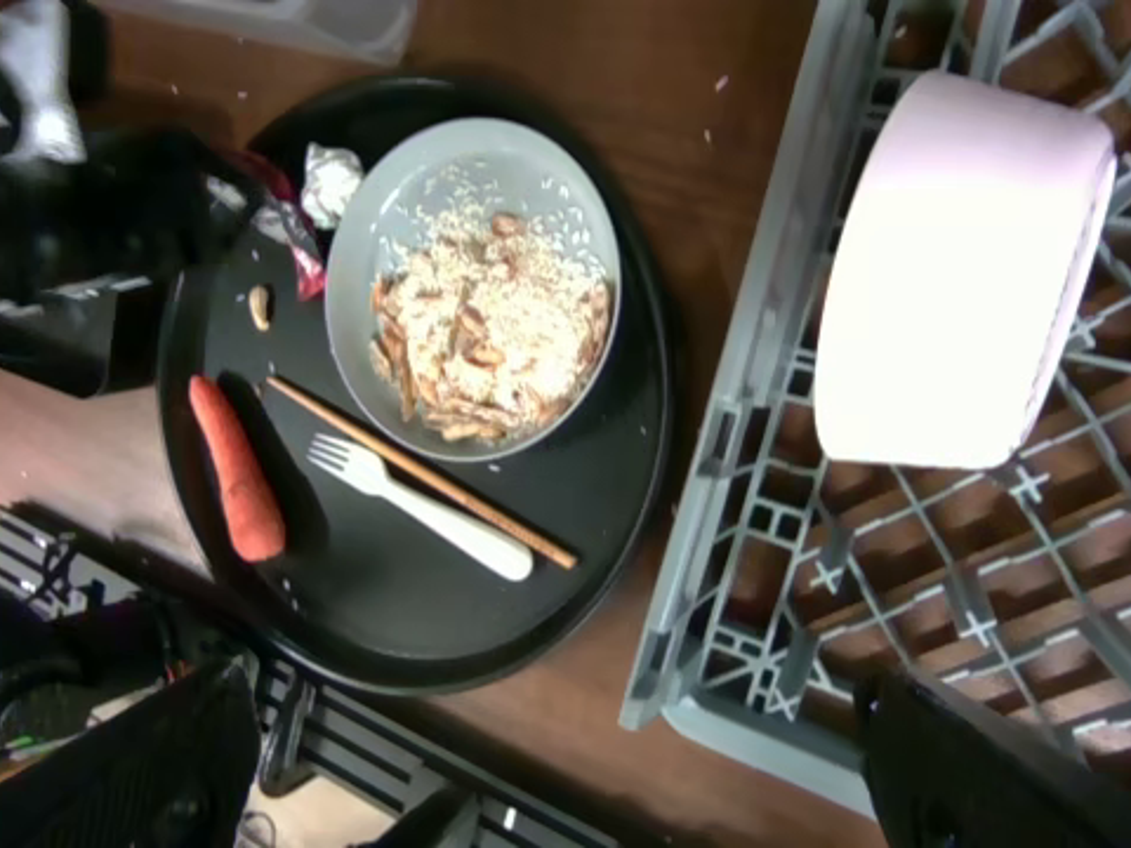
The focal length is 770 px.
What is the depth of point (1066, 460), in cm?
32.4
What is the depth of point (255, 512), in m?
0.485
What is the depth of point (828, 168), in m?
0.310
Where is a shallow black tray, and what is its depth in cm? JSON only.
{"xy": [408, 623], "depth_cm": 46.8}
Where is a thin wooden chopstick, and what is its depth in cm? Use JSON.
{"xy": [397, 458], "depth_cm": 46.3}
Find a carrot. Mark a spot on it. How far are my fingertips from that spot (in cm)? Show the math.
Where the fingertips would meet: pixel (559, 704), depth ~ 9.5 cm
Carrot: pixel (250, 509), depth ~ 48.5 cm
Forward = object depth - fingertip depth = 48.5 - 9.5 = 39.0 cm
Right of the fingertips ~ -19.7 cm
Down from the fingertips ~ 2.0 cm
Total distance = sqrt(forward**2 + right**2 + down**2) = sqrt(39.0**2 + (-19.7)**2 + 2.0**2) = 43.7 cm
